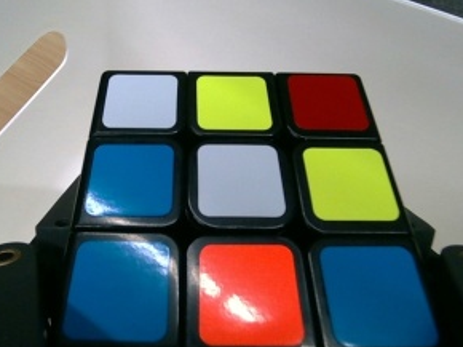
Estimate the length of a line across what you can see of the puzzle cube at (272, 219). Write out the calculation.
Actual span ≈ 5.2 cm
Endpoints: (74, 219), (406, 219)
Span in the image = 406 - 74 = 332 px
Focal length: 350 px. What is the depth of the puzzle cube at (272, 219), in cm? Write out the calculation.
Depth = focal length × actual span / span in the image = 350 × 5.2 / 332 = 5.5 cm
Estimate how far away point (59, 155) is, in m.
0.25
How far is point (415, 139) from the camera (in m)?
0.17
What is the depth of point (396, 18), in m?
0.14
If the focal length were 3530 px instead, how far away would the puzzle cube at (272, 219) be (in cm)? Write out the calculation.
Depth = focal length × actual span / span in the image = 3530 × 5.2 / 332 = 55.3 cm
